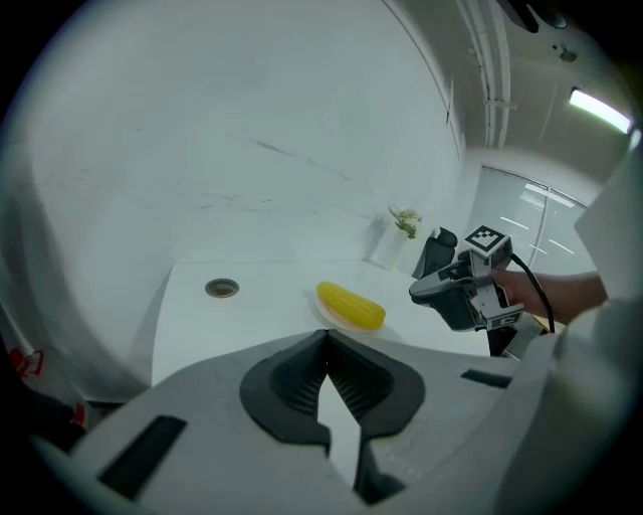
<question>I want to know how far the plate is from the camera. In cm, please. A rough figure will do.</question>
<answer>30</answer>
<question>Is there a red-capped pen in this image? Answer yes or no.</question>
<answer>no</answer>
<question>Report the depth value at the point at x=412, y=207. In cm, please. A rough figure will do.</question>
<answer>92</answer>
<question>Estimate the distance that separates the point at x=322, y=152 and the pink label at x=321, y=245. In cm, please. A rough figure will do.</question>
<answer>no pink label in view</answer>
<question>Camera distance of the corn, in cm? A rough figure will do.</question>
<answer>29</answer>
